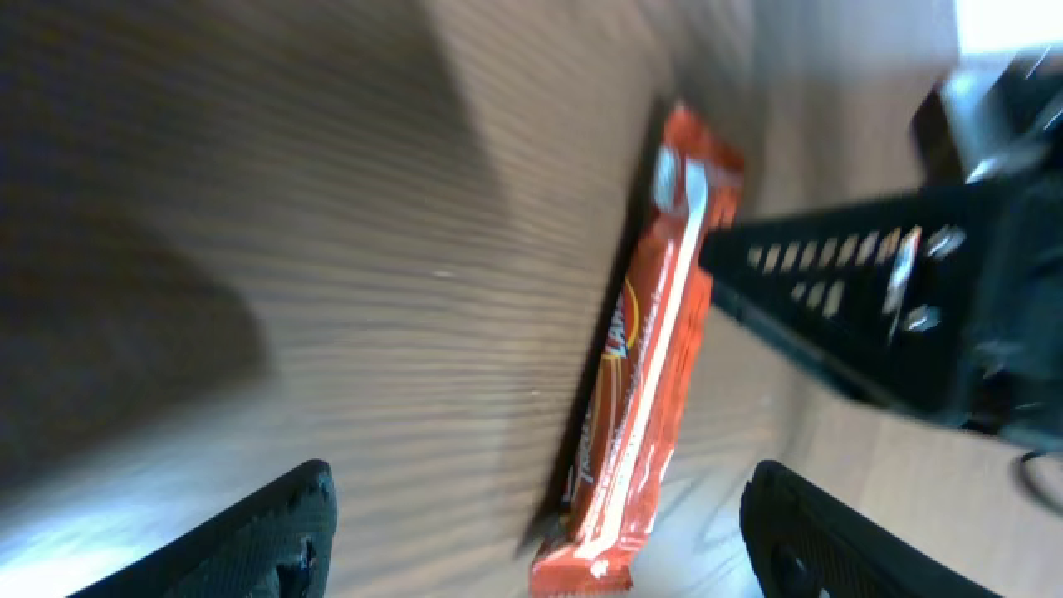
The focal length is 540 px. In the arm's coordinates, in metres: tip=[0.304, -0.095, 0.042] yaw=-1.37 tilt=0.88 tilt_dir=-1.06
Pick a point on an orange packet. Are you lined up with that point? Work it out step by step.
Orange packet: pixel (582, 565)
Where the gripper would land if lowered vertically: (356, 403)
Error right in the picture ≈ 0.074 m
Error up in the picture ≈ -0.081 m
Picture right, in the arm's axes = (cos(yaw), sin(yaw)) = (cos(-1.37), sin(-1.37)) = (0.199, -0.980)
Picture up, in the arm's axes = (-sin(yaw), cos(yaw)) = (0.980, 0.199)
Move = error right × picture right + error up × picture up = 0.074 × (0.199, -0.980) + (-0.081) × (0.980, 0.199) = (-0.065, -0.089) m
Goal = tip + move = (0.304, -0.095) + (-0.065, -0.089) = (0.239, -0.184) m
Distance to move = √((-0.065)² + (-0.089)²) = 0.110 m
Lined up (within 0.02 m)? 0.110 ≥ 0.02, so no
